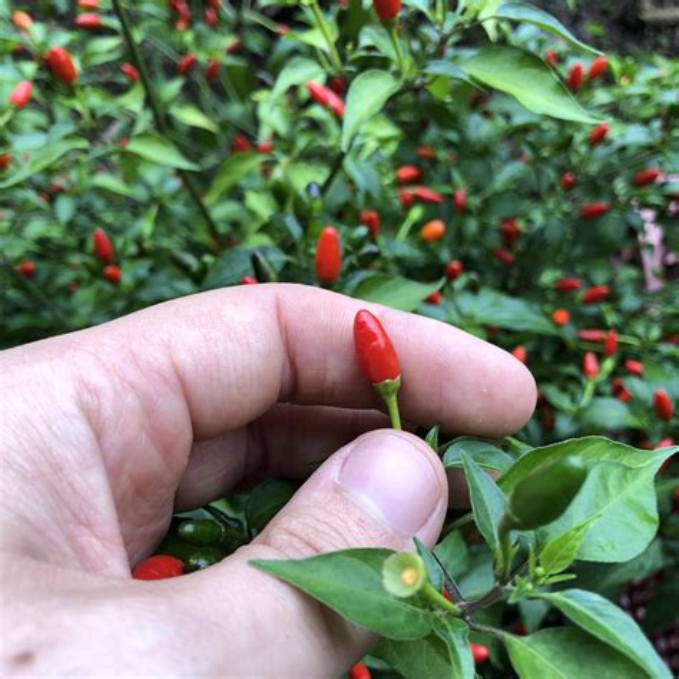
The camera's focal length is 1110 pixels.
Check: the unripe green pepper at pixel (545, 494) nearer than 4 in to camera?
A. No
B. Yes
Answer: A.
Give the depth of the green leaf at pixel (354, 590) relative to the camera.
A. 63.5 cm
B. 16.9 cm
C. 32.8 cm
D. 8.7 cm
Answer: B.
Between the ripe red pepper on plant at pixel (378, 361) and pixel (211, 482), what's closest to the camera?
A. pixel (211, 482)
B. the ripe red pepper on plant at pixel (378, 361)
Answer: B.
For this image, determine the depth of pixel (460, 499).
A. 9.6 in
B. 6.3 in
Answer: A.
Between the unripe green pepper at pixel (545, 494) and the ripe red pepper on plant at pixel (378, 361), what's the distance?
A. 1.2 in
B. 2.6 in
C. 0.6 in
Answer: B.
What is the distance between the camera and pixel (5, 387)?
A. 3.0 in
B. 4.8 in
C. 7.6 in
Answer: C.
